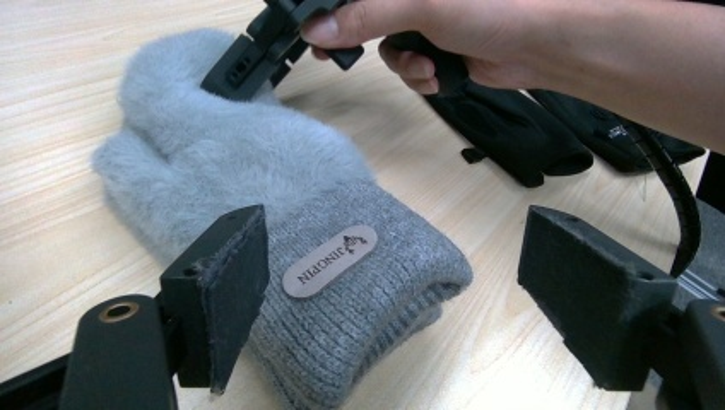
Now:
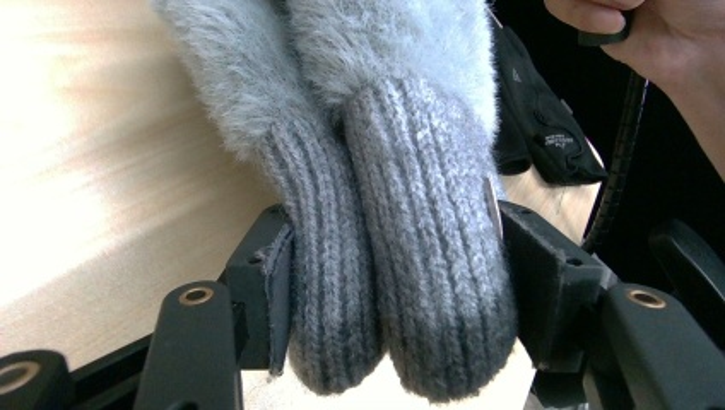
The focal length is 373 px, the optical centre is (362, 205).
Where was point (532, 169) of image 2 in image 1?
[600, 163]
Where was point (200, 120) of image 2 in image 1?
hidden
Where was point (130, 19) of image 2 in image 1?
hidden
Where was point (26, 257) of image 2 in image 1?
hidden
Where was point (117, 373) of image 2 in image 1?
on the gripper
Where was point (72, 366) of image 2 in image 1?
hidden
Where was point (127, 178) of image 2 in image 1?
hidden
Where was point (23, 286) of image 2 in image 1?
hidden
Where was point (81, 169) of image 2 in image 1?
hidden
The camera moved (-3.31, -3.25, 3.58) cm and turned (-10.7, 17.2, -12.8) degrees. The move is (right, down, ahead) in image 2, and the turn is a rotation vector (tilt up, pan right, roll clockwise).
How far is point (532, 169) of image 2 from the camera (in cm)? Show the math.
Match in image 1: (600, 163)
Lens distortion: small
Corrected for the turn = (600, 163) rotated by (10.7, -17.2, 12.8) degrees = (479, 138)
Disparity in x = 479 - 532 = -53 px
Pixels from centre = 479 - 362 = 117 px
Depth = (focal length * move right - pixels from centre * move ahead) / disparity = (373 * (-3.31) - 117 * 3.58) / (-53) = (-1234.63 - 418.86) / (-53) = -1653.49 / (-53) = 31.2 cm
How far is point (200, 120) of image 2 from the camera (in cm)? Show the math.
Match in image 1: hidden, so can't triangulate
Depth by eye ≈ 16.7 cm
